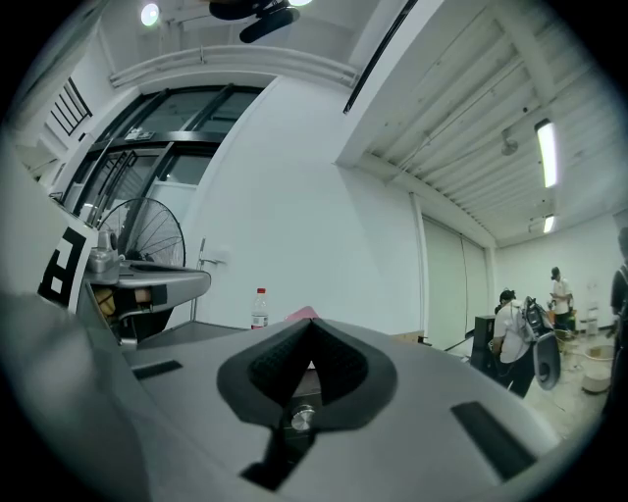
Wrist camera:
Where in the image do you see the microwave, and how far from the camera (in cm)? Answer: I don't see the microwave anywhere in the frame.
Is the point at (267,274) less than 200 cm from the camera? Answer: Yes.
Where in the image can you see the bottle? Answer: (258,309)
